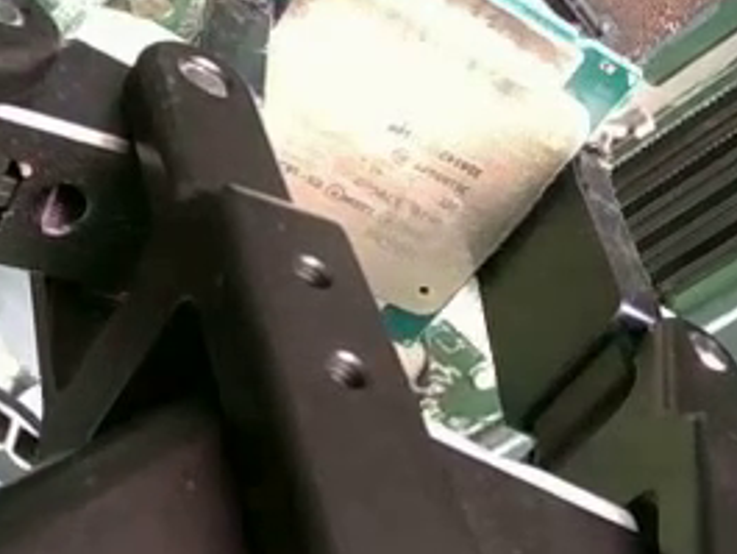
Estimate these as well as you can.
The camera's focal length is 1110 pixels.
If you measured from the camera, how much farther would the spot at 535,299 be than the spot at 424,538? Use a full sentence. The additional distance from the camera to the spot at 535,299, beyond the spot at 424,538, is 7.6 cm.
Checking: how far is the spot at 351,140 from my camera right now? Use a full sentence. The distance between the lens and the spot at 351,140 is 14.8 cm.
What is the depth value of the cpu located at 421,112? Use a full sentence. In camera coordinates, the cpu located at 421,112 has a depth of 14.7 cm.
